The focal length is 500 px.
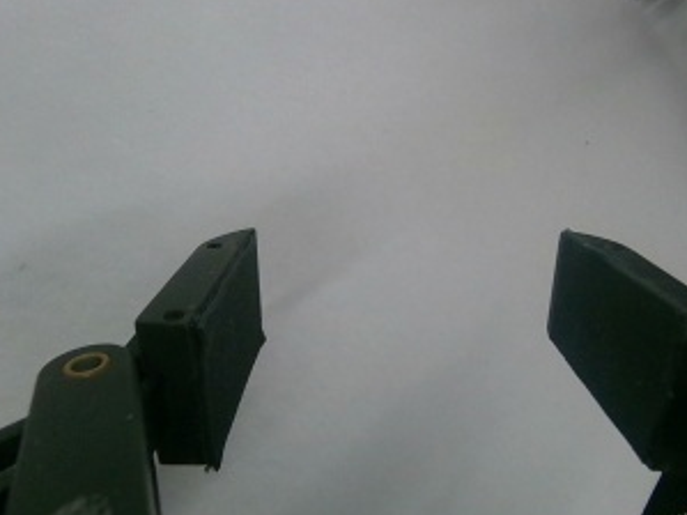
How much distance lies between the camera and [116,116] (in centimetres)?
14.6

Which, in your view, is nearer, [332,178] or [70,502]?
[70,502]

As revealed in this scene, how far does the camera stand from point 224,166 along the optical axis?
0.511 feet

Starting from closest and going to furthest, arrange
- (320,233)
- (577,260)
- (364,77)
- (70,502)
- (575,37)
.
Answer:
1. (70,502)
2. (577,260)
3. (320,233)
4. (364,77)
5. (575,37)

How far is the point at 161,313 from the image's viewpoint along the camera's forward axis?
73 millimetres

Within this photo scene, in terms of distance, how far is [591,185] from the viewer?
228mm

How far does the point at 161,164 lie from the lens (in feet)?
0.484

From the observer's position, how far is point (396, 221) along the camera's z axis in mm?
176

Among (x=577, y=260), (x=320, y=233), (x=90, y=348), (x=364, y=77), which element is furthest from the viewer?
(x=364, y=77)

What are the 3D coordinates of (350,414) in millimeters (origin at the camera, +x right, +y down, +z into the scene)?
(2, 47, 147)

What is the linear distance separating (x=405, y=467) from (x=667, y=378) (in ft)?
0.308

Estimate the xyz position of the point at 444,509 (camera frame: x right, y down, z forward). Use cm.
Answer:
(3.1, 7.6, 15.0)

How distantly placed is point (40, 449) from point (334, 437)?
9.8 cm

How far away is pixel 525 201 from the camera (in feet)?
0.675

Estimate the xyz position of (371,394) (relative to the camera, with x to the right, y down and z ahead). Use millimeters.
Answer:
(9, 42, 152)

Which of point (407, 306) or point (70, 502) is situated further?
point (407, 306)

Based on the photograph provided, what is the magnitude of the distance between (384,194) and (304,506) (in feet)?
0.338

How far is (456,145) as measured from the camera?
0.199 meters

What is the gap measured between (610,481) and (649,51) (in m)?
0.244

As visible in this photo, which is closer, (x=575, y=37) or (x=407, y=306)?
(x=407, y=306)

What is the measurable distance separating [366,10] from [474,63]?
54mm

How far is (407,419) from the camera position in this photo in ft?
0.506

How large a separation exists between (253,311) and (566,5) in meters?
0.259
